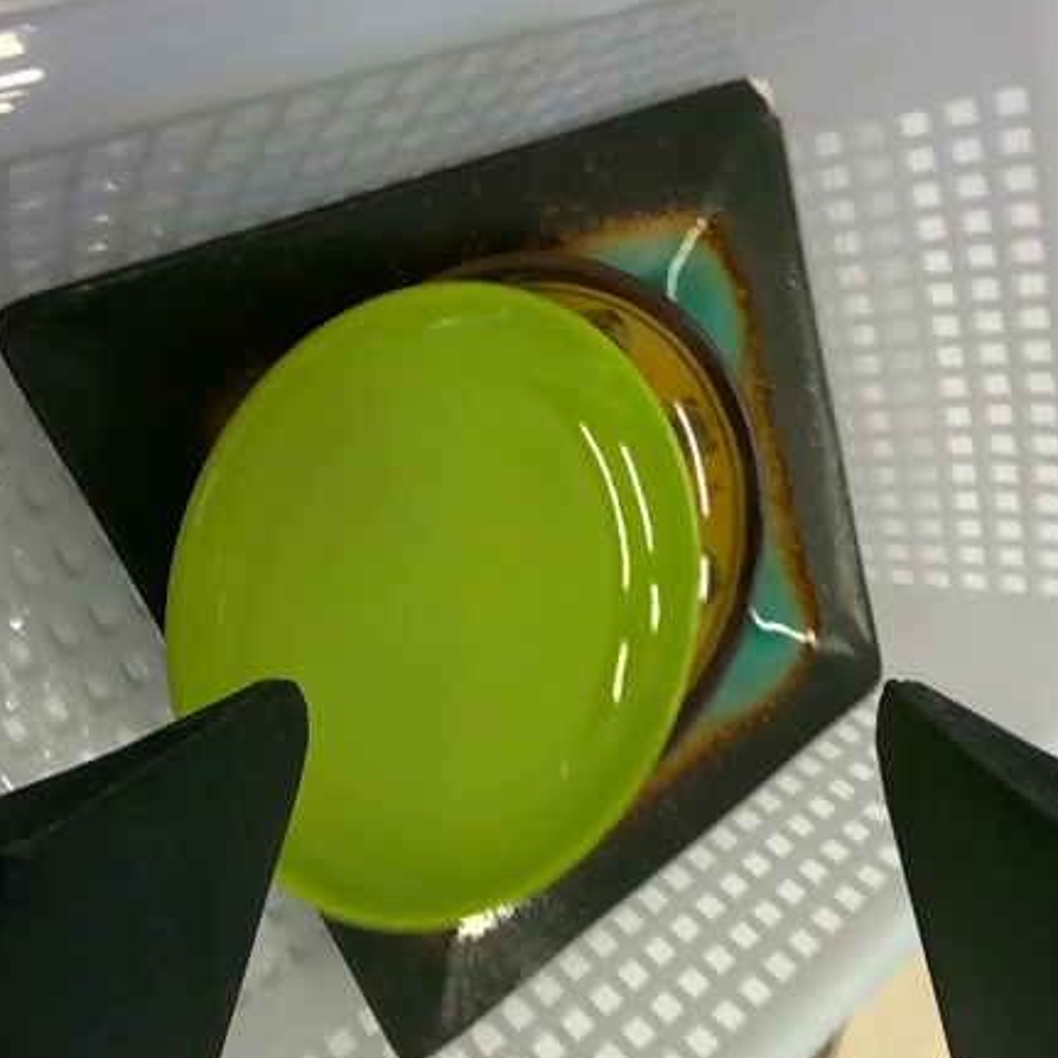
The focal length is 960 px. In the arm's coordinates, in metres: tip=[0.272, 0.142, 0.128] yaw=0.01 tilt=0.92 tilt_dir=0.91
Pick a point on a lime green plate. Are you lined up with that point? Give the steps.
Lime green plate: at (440, 533)
Spot straight below the gripper: (383, 619)
Error right in the image ≈ 0.014 m
Error up in the image ≈ 0.017 m
Image right, in the arm's axes = (cos(yaw), sin(yaw)) = (cos(0.01), sin(0.01)) = (1.000, 0.010)
Image up, in the arm's axes = (-sin(yaw), cos(yaw)) = (-0.010, 1.000)
Move = error right * image right + error up * image up = 0.014 * (1.000, 0.010) + 0.017 * (-0.010, 1.000) = (0.014, 0.017) m
Goal = tip + move = (0.272, 0.142) + (0.014, 0.017) = (0.286, 0.159) m
Length of the move = sqrt(0.014^2 + 0.017^2) = 0.022 m
Lined up (within 0.02 m)? 0.022 >= 0.02, so no
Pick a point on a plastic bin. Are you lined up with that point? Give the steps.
Plastic bin: at (33, 143)
Spot straight below the gripper: (383, 619)
Error right in the image ≈ -0.061 m
Error up in the image ≈ 0.080 m
Image right, in the arm's axes = (cos(yaw), sin(yaw)) = (cos(0.01), sin(0.01)) = (1.000, 0.010)
Image up, in the arm's axes = (-sin(yaw), cos(yaw)) = (-0.010, 1.000)
Move = error right * image right + error up * image up = -0.061 * (1.000, 0.010) + 0.080 * (-0.010, 1.000) = (-0.062, 0.079) m
Goal = tip + move = (0.272, 0.142) + (-0.062, 0.079) = (0.210, 0.221) m
Length of the move = sqrt((-0.062)^2 + 0.079^2) = 0.100 m
Lined up (within 0.02 m)? 0.100 >= 0.02, so no
